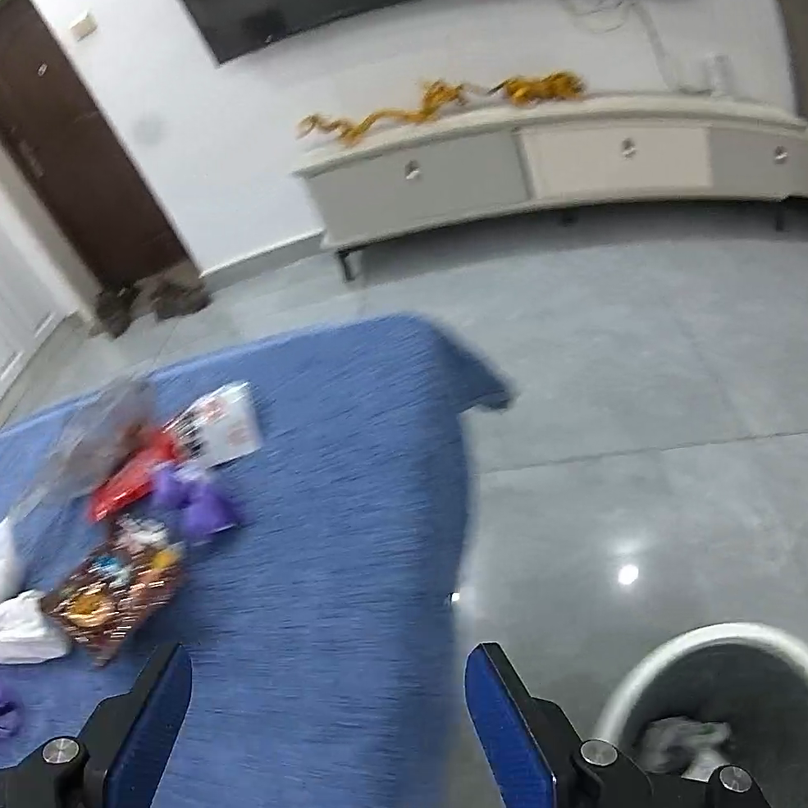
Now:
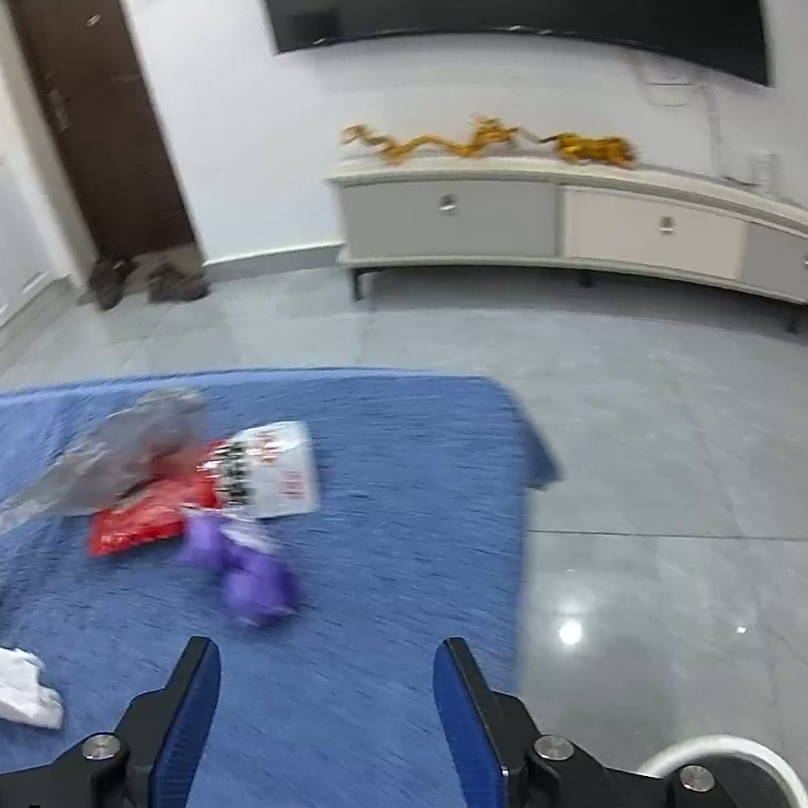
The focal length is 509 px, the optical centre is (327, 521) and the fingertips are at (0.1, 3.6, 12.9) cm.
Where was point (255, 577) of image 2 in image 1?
[201, 505]
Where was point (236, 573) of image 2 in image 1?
[188, 507]
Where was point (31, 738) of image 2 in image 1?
[55, 675]
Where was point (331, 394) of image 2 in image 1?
[274, 356]
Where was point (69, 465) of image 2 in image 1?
[59, 452]
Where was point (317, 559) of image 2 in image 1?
[258, 487]
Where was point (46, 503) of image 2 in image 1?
[50, 487]
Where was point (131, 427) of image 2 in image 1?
[99, 412]
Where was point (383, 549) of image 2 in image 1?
[311, 468]
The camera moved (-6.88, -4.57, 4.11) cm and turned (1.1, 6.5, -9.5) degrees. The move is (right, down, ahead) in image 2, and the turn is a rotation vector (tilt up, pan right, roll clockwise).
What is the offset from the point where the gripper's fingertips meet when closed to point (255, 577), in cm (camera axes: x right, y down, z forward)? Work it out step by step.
Same point in image 1: (201, 505)
Lens distortion: small
With the camera's turn undone = (201, 505) rotated by (-1.1, -6.5, 9.5) degrees = (142, 488)
Shift in x = 142 - 255 = -113 px
Pixels from centre = 142 - 327 = -185 px
Depth = (focal length * move right - pixels from centre * move ahead) / shift = (509 * (-6.88) - (-185) * 4.11) / (-113) = (-3501.92 - (-760.35)) / (-113) = -2741.57 / (-113) = 24.3 cm
Right of the camera = (x - centre x) * depth / focal length = (255 - 327) * 24.3 / 509 = -3.4 cm
Down from the camera = (y - centre y) * depth / focal length = (577 - 521) * 24.3 / 509 = 2.7 cm
Offset = (right, down, depth) - fingertips = (-3.4, 2.7, 24.3) - (0.1, 3.6, 12.9) = (-3.5, -0.9, 11.4) cm
Would closing now pinch that exact spot? no
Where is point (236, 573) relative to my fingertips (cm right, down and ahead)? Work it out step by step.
Same point in image 1: (188, 507)
Lens distortion: small
With the camera's turn undone = (188, 507) rotated by (-1.1, -6.5, 9.5) degrees = (128, 488)
Shift in x = 128 - 236 = -108 px
Pixels from centre = 128 - 327 = -199 px
Depth = (focal length * move right - pixels from centre * move ahead) / shift = (509 * (-6.88) - (-199) * 4.11) / (-108) = (-3501.92 - (-817.89)) / (-108) = -2684.03 / (-108) = 24.9 cm
Right of the camera = (x - centre x) * depth / focal length = (236 - 327) * 24.9 / 509 = -4.5 cm
Down from the camera = (y - centre y) * depth / focal length = (573 - 521) * 24.9 / 509 = 2.5 cm
Offset = (right, down, depth) - fingertips = (-4.5, 2.5, 24.9) - (0.1, 3.6, 12.9) = (-4.6, -1.1, 12.0) cm
Would closing now pinch that exact spot? no
